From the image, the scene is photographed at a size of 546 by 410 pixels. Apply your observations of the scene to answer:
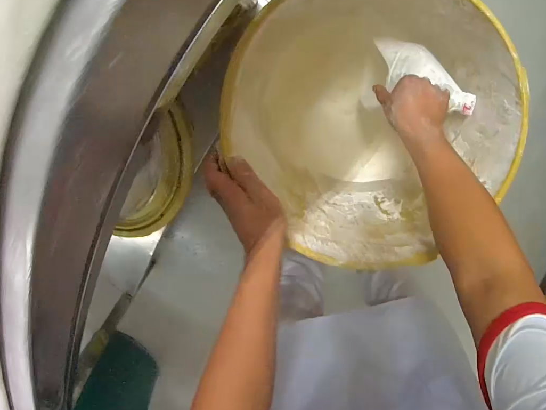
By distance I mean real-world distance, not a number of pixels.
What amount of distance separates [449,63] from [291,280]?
24.54 inches

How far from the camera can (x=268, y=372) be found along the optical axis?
1.185 feet

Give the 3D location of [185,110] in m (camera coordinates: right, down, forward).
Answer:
(-0.216, -0.221, 0.754)

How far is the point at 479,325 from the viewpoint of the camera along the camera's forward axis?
0.251 m

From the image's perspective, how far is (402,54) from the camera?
1.629ft

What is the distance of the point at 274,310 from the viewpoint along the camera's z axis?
395mm

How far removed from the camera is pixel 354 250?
0.508m

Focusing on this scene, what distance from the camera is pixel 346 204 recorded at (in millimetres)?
674

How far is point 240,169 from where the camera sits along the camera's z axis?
41.6cm

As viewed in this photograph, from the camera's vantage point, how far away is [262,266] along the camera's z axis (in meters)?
0.388

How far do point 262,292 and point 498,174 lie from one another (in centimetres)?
39.6

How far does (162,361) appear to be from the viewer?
1495 mm

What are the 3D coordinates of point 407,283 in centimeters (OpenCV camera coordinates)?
(29.7, 18.1, 68.4)

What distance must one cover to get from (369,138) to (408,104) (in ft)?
1.168

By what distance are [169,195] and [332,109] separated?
17.63 inches

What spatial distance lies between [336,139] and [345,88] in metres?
0.130

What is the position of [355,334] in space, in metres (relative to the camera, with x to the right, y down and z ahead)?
(0.144, 0.240, 0.559)
